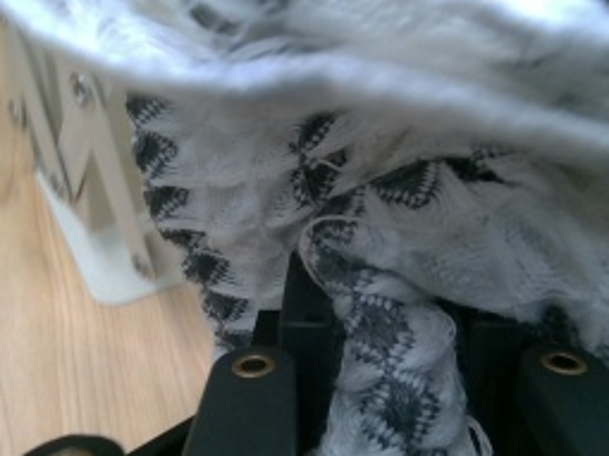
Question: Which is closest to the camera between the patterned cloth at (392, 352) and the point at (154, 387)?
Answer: The patterned cloth at (392, 352) is closer to the camera.

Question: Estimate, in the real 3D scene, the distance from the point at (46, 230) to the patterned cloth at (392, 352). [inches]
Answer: The distance is about 7.5 in.

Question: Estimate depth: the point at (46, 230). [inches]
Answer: Roughly 8.6 in from the viewpoint.

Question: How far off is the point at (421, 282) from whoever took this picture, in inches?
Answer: Its depth is about 2.9 in.

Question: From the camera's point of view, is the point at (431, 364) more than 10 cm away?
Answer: no

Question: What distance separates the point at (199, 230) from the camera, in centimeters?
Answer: The point at (199, 230) sits about 8.6 cm away.

